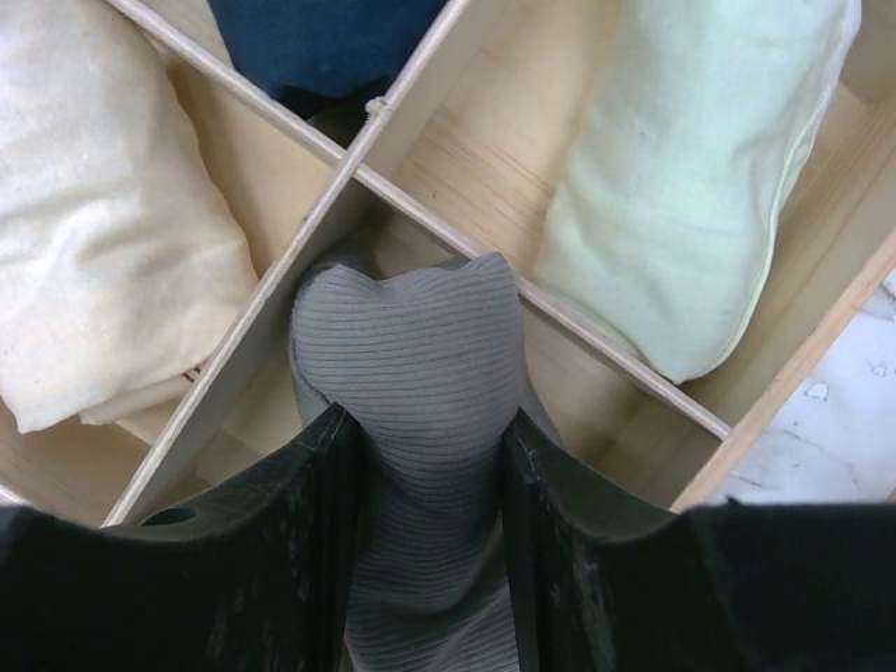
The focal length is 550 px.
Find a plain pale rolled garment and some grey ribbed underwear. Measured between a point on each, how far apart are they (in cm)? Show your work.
Plain pale rolled garment: at (686, 184), depth: about 12.4 cm
Grey ribbed underwear: at (408, 338), depth: about 12.1 cm
Gap in the image plane: about 7.2 cm
Depth gap = 12.4 - 12.1 = 0.3 cm
Distance = sqrt(gap in the image plane^2 + depth gap^2) = sqrt(7.2^2 + 0.3^2) = 7.2 cm
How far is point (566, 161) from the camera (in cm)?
15.2
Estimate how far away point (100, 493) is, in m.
0.145
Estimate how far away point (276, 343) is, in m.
0.161
